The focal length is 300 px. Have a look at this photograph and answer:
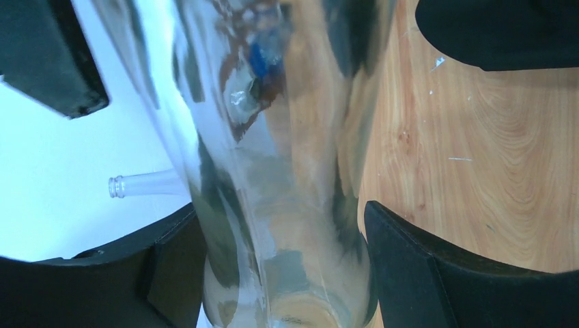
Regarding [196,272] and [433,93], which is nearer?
[196,272]

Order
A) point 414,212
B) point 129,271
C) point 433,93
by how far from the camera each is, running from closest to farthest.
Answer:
point 129,271 → point 433,93 → point 414,212

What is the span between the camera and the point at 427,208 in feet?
0.995

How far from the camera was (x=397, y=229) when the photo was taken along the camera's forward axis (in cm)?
10.2

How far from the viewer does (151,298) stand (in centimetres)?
7.7

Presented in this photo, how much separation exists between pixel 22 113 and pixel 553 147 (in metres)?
0.751

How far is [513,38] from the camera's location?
191 millimetres

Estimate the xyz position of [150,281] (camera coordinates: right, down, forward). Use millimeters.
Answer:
(-38, 30, 77)

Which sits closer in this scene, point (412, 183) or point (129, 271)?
point (129, 271)

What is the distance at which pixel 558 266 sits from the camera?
207 millimetres

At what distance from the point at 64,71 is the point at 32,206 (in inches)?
24.35

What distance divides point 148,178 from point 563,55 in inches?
18.23

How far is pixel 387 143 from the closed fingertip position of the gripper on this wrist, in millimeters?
228

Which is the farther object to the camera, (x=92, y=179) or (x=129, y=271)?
(x=92, y=179)

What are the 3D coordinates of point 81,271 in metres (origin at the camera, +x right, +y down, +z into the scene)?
(-0.038, 0.019, 0.052)

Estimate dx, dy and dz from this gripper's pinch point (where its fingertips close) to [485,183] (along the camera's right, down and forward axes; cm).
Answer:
(16.3, -0.5, 9.8)

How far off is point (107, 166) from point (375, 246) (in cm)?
61.4

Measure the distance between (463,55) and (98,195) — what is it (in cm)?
63.9

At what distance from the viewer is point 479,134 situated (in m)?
0.249

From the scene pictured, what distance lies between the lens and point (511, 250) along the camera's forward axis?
23.4 cm

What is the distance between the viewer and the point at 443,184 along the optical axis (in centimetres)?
28.4

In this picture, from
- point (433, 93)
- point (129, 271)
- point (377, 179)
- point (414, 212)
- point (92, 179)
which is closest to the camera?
point (129, 271)

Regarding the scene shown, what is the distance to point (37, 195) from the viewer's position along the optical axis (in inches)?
20.98

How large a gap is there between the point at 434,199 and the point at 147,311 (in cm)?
28.2

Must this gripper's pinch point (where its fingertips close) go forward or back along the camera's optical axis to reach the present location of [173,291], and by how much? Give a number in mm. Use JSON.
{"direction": "back", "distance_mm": 59}

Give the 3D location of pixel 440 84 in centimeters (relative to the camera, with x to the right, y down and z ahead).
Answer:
(13.8, -7.8, 27.8)

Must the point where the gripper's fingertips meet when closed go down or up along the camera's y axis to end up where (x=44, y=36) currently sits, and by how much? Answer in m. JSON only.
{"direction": "up", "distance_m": 0.053}
